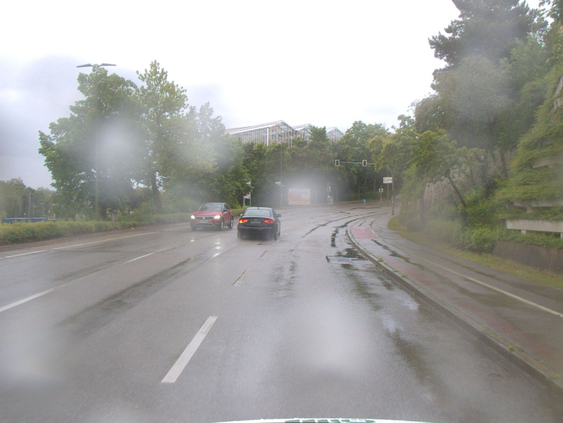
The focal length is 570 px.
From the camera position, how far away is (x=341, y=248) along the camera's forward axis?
20838 millimetres

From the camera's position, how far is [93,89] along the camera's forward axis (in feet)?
104

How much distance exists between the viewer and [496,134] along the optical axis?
28.6 meters

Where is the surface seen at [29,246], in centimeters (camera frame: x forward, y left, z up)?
(1854, 810, -107)

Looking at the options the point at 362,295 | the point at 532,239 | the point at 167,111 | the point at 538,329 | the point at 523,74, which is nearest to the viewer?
the point at 538,329

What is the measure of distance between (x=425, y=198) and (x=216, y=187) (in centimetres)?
2141

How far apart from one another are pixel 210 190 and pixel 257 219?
24823mm

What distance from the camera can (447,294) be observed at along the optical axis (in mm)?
9390

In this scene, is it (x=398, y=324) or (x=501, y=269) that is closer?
(x=398, y=324)

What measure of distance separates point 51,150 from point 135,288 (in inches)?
979

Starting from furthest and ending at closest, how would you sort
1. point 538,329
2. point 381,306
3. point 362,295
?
1. point 362,295
2. point 381,306
3. point 538,329

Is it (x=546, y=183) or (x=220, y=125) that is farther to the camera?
(x=220, y=125)

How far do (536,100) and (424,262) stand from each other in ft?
36.9

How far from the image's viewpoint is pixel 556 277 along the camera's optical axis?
37.4 feet

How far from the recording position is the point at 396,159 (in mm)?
22152

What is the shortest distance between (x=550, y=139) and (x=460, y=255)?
4.02 metres

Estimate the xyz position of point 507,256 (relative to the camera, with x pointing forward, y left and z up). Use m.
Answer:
(15.67, -6.30, -1.19)

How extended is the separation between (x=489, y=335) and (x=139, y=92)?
106 feet

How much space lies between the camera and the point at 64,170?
29.8 meters

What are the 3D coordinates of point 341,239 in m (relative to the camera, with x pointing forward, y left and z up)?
(26.54, -2.81, -1.23)

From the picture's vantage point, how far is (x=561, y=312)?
25.2 feet

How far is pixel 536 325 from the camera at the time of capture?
22.3 ft
